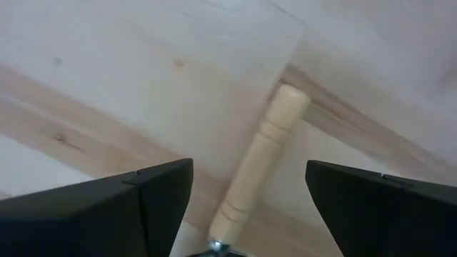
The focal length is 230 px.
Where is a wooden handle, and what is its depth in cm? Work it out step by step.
Pixel: (290, 100)
Opposite edges: (216, 239), (297, 89)
Size in the image = sqrt((297 - 216)^2 + (239 - 89)^2) = 170 px
Actual size ≈ 9.5 cm
Depth = focal length * actual size / size in the image = 230 * 9.5 / 170 = 12.9 cm
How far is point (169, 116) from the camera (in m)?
0.135
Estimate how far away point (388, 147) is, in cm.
13.7
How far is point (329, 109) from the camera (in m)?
0.133
